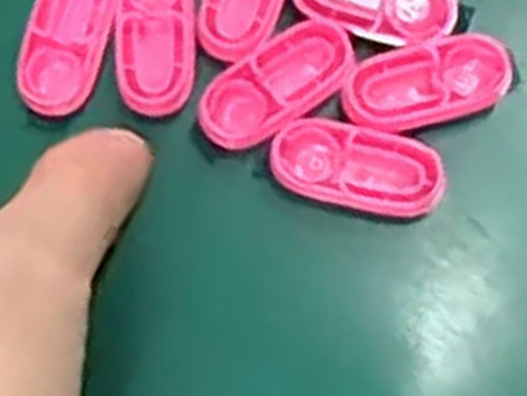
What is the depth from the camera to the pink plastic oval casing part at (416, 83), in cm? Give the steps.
Opposite edges: (340, 106), (513, 61)
Real span parallel to the image plane ≈ 3.7 cm
Span in the image = √((513 − 340)² + (106 − 61)²) = 179 px
Focal length ≈ 1230 px
Depth = focal length × real span ÷ span in the image = 1230 × 3.7 ÷ 179 = 25.4 cm
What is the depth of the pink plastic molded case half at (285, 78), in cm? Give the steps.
Opposite edges: (202, 136), (348, 36)
Real span parallel to the image plane ≈ 3.6 cm
Span in the image = √((348 − 202)² + (136 − 36)²) = 177 px
Depth = focal length × real span ÷ span in the image = 1230 × 3.6 ÷ 177 = 25.0 cm
